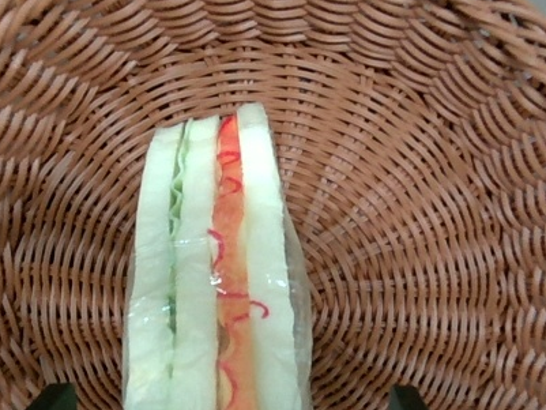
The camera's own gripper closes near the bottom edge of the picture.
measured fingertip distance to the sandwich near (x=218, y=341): 28 mm
